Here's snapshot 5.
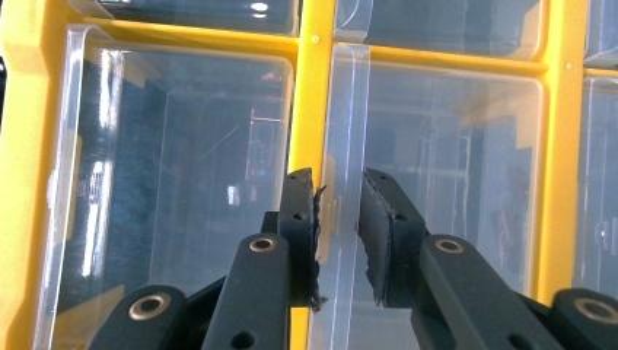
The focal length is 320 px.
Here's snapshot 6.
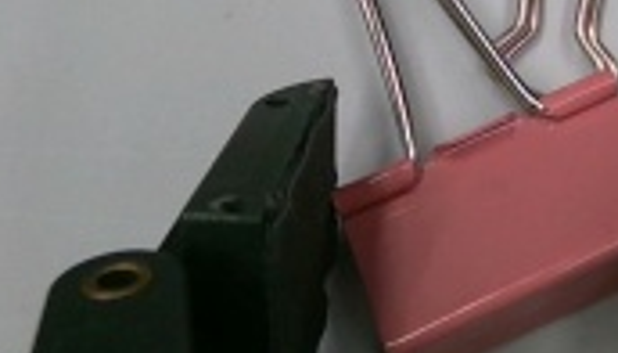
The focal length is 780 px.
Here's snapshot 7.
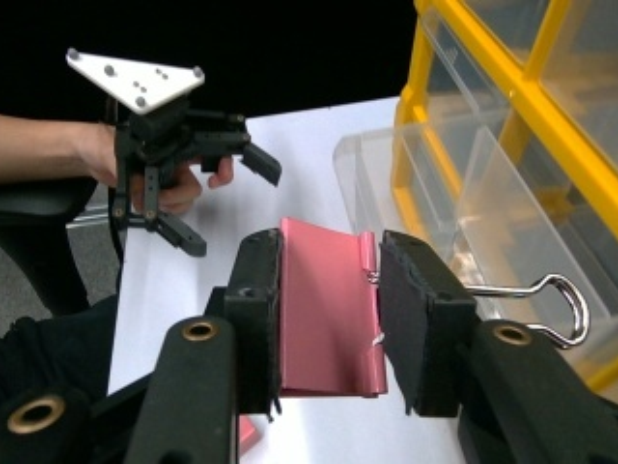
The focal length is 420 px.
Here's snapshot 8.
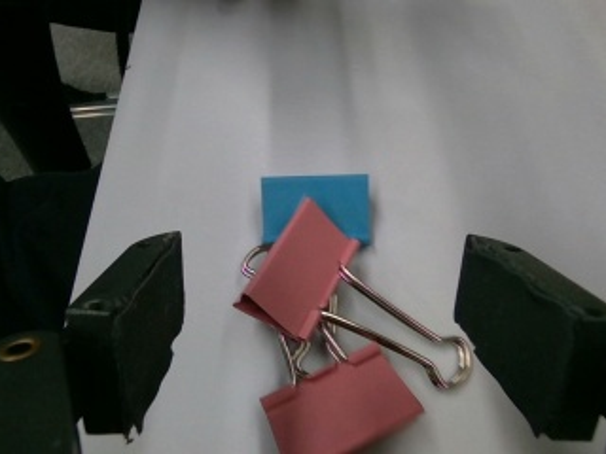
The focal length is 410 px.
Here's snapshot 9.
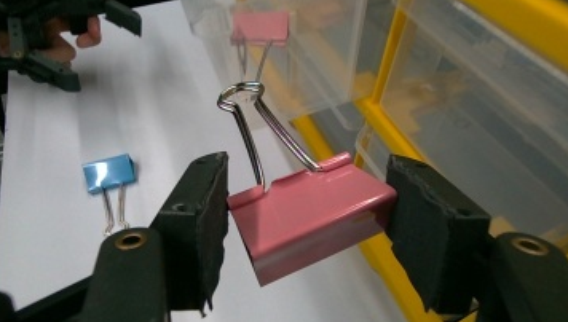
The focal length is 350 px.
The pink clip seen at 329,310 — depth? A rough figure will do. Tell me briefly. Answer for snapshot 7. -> It's roughly 10 cm from the lens.
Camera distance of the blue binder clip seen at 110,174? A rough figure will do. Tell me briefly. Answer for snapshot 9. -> About 31 cm.
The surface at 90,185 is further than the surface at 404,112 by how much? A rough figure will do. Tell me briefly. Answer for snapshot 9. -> Looks like 12 cm.
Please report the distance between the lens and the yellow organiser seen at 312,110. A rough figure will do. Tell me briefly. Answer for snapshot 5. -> About 11 cm from the camera.
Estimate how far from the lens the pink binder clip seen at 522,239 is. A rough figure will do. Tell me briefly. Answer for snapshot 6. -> Approximately 8 cm.
